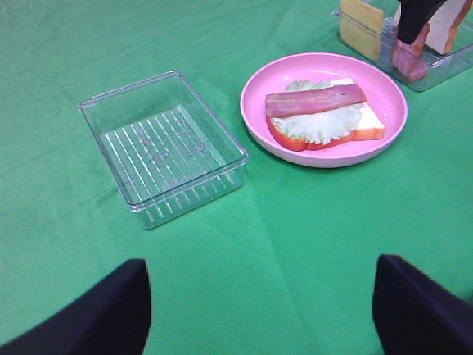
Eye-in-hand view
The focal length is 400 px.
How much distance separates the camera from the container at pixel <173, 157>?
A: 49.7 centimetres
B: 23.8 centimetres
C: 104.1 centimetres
A
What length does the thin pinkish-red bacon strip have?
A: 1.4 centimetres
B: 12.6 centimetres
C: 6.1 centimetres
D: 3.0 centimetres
B
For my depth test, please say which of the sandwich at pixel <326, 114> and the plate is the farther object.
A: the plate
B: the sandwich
A
